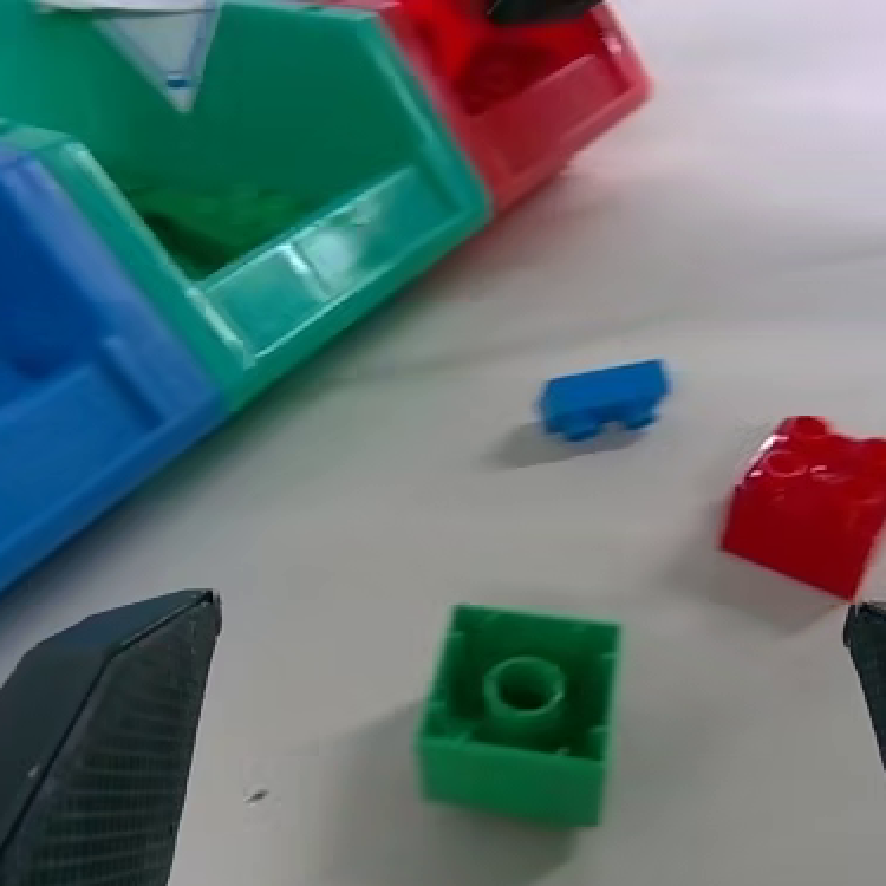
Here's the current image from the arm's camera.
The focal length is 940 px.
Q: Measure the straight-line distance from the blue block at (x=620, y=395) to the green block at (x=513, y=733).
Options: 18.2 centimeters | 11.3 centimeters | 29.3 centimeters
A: 11.3 centimeters
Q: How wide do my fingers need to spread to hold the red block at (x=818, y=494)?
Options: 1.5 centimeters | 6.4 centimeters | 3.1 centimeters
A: 3.1 centimeters
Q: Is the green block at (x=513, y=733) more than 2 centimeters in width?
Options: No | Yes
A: Yes
